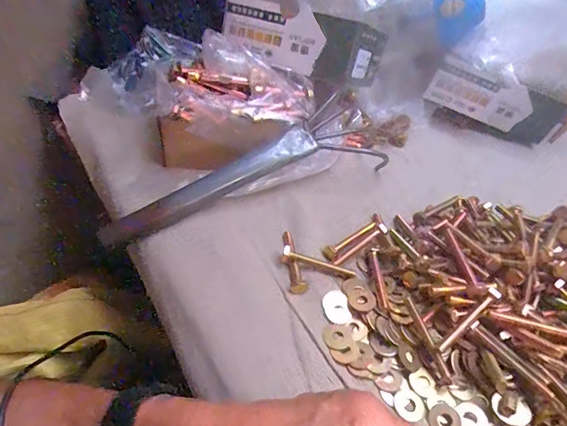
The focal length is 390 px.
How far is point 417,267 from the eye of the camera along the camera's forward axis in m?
0.323

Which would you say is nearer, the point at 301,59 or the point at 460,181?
the point at 301,59

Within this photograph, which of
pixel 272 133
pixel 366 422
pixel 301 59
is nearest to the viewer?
pixel 366 422

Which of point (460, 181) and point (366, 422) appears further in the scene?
point (460, 181)

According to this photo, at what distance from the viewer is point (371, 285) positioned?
0.330 metres

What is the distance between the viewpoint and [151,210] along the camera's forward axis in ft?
1.164

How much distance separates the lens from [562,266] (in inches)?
12.59

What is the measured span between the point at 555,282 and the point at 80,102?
0.452 meters

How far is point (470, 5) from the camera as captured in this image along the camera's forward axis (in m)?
0.445

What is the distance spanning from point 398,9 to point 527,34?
153mm

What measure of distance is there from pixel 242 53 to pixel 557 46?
14.16 inches

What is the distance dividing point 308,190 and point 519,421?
9.86 inches

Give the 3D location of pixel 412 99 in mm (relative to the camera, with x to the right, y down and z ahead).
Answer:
(173, -153, 528)

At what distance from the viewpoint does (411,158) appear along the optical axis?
1.583 feet

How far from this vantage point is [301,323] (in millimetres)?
310

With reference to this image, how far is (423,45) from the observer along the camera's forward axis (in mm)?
497

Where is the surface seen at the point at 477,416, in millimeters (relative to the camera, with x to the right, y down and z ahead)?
(131, 137, 265)

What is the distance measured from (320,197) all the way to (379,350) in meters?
0.166

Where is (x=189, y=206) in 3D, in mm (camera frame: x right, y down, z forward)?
(-85, -5, 359)

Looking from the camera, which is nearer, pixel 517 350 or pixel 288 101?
pixel 517 350

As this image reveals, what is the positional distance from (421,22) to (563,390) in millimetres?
416

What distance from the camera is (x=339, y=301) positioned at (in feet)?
1.052

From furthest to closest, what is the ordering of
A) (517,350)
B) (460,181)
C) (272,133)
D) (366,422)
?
(460,181), (272,133), (517,350), (366,422)
